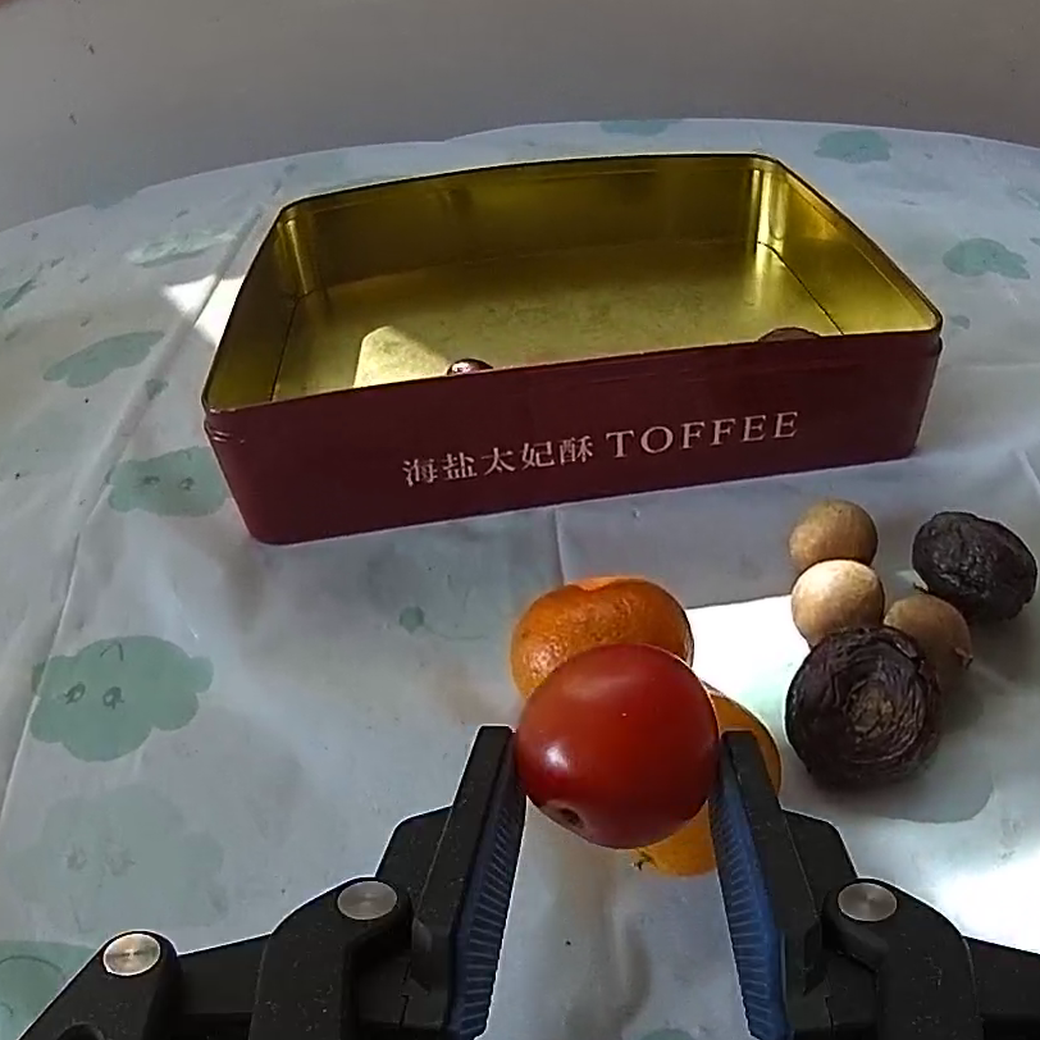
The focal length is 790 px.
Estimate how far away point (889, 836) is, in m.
0.168
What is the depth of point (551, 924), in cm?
15.5
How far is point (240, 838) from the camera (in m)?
0.166
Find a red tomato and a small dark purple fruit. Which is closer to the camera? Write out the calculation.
Red tomato: pixel (619, 733), depth ~ 10.6 cm
Small dark purple fruit: pixel (861, 698), depth ~ 17.1 cm
Compare the depths: 10.6 < 17.1
Answer: red tomato
